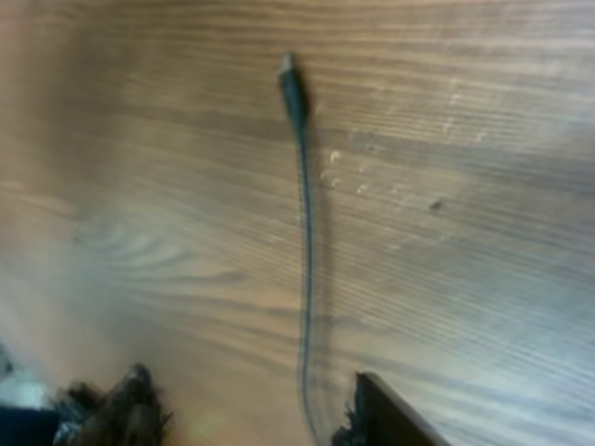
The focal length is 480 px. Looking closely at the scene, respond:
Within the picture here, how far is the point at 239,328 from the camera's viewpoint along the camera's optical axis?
0.296m

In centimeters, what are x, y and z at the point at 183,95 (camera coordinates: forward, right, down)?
(27.3, -6.6, -7.4)

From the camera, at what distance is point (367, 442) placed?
7.6 centimetres

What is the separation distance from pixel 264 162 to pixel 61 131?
0.216 metres

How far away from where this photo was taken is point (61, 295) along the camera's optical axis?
17.89 inches

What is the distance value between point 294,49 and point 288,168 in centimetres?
5.6

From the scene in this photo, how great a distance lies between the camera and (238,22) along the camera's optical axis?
0.235 m

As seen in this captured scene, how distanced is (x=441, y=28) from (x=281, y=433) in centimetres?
24.3

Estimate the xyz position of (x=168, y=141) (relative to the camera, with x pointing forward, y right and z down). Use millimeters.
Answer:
(291, -80, -50)

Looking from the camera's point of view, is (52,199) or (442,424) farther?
(52,199)

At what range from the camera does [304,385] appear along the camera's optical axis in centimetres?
27.4

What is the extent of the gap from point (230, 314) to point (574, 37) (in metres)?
0.224

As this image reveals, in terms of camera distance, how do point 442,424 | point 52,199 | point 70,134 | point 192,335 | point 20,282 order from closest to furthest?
1. point 442,424
2. point 192,335
3. point 70,134
4. point 52,199
5. point 20,282

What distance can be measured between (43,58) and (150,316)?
217mm

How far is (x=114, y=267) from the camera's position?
0.372 m

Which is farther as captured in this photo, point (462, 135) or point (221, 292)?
point (221, 292)

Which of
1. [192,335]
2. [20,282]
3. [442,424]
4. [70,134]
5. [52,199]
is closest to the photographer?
[442,424]

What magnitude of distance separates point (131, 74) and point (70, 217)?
0.530 ft

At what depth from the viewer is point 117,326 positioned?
0.397 meters

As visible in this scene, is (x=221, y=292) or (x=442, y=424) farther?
(x=221, y=292)

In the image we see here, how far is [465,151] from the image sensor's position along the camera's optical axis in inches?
7.34

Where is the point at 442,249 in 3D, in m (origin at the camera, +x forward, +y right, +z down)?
(0.203, 0.059, 0.011)

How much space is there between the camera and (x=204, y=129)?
269 millimetres
